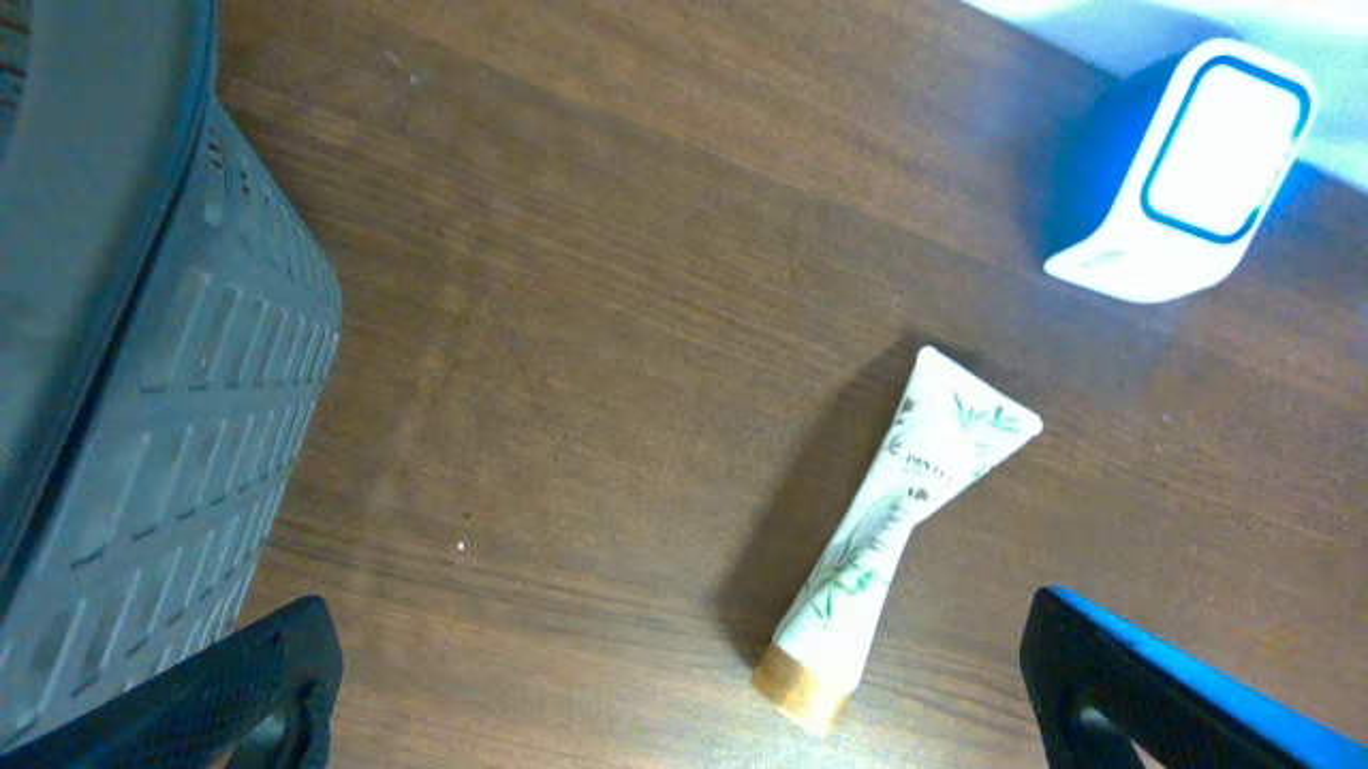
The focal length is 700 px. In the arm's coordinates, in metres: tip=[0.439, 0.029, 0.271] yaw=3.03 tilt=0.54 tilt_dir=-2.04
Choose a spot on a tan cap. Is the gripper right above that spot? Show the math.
Tan cap: pixel (809, 701)
Going straight down, the gripper lands at: (574, 472)
Offset right in the image ≈ 0.117 m
Offset up in the image ≈ -0.114 m
Image right, in the arm's axes = (cos(yaw), sin(yaw)) = (cos(3.03), sin(3.03)) = (-0.994, 0.111)
Image up, in the arm's axes = (-sin(yaw), cos(yaw)) = (-0.111, -0.994)
Move = offset right × image right + offset up × image up = 0.117 × (-0.994, 0.111) + (-0.114) × (-0.111, -0.994) = (-0.104, 0.126) m
New position = tip + move = (0.439, 0.029) + (-0.104, 0.126) = (0.335, 0.155) m
Distance to move = √((-0.104)² + 0.126²) = 0.163 m
Lined up (within 0.02 m)? 0.163 ≥ 0.02, so no
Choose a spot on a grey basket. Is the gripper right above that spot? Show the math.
Grey basket: pixel (163, 483)
Going straight down, the gripper lands at: (574, 472)
Offset right in the image ≈ -0.108 m
Offset up in the image ≈ 0.012 m
Image right, in the arm's axes = (cos(yaw), sin(yaw)) = (cos(3.03), sin(3.03)) = (-0.994, 0.111)
Image up, in the arm's axes = (-sin(yaw), cos(yaw)) = (-0.111, -0.994)
Move = offset right × image right + offset up × image up = -0.108 × (-0.994, 0.111) + 0.012 × (-0.111, -0.994) = (0.106, -0.024) m
New position = tip + move = (0.439, 0.029) + (0.106, -0.024) = (0.545, 0.005) m
Distance to move = √(0.106² + (-0.024)²) = 0.109 m
Lined up (within 0.02 m)? 0.109 ≥ 0.02, so no
